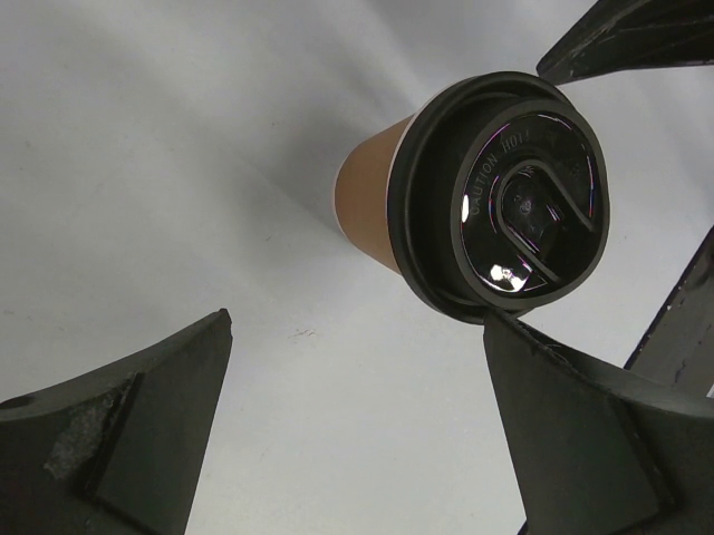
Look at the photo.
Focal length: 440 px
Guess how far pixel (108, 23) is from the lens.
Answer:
Maybe 7.0 in.
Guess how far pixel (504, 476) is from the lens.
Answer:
Maybe 12.6 in.
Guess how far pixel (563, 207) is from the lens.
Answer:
Maybe 5.9 in.
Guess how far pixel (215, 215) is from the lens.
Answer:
Maybe 8.1 in.
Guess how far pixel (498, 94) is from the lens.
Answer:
Maybe 5.7 in.
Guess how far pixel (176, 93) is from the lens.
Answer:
Maybe 7.5 in.
